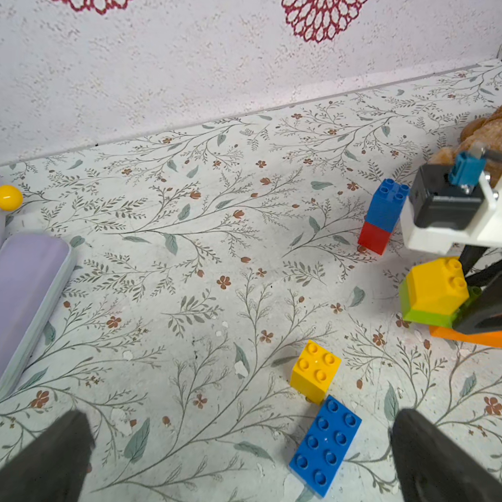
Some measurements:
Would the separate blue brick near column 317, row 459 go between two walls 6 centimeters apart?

Yes.

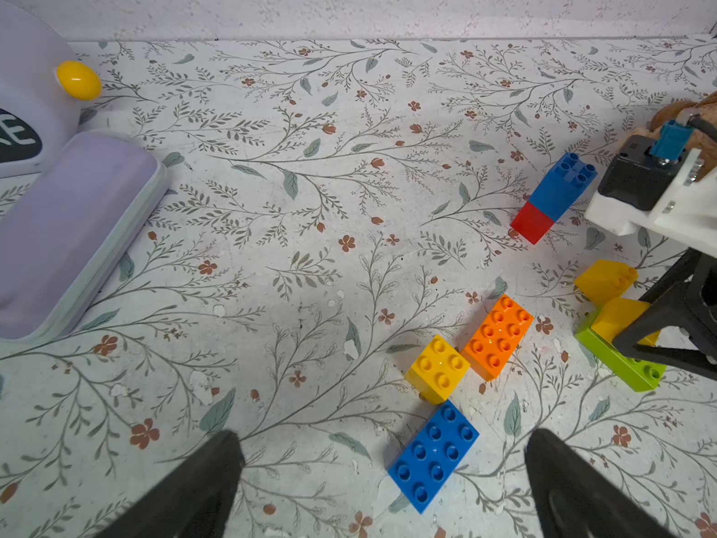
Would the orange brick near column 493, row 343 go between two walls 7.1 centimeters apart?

Yes.

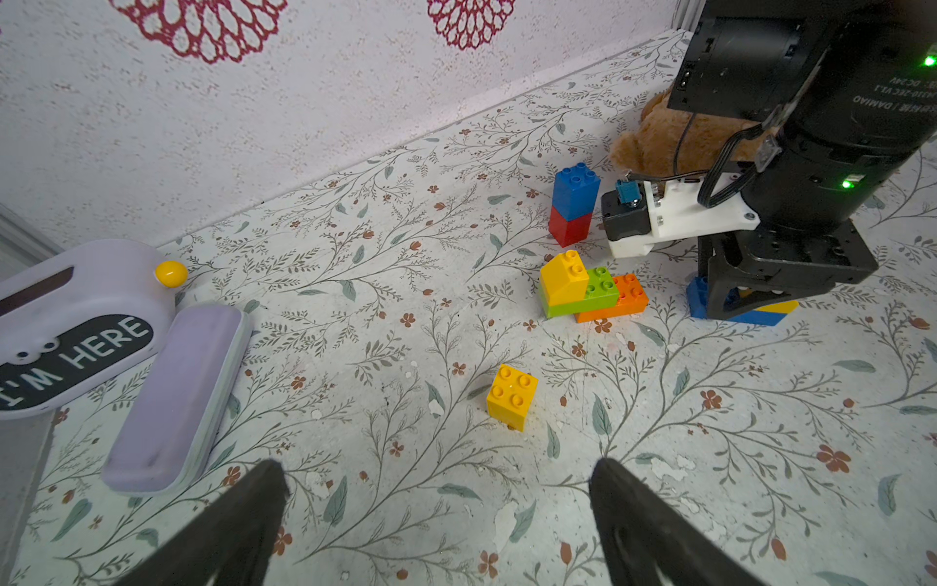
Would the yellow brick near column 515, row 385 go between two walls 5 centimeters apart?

Yes.

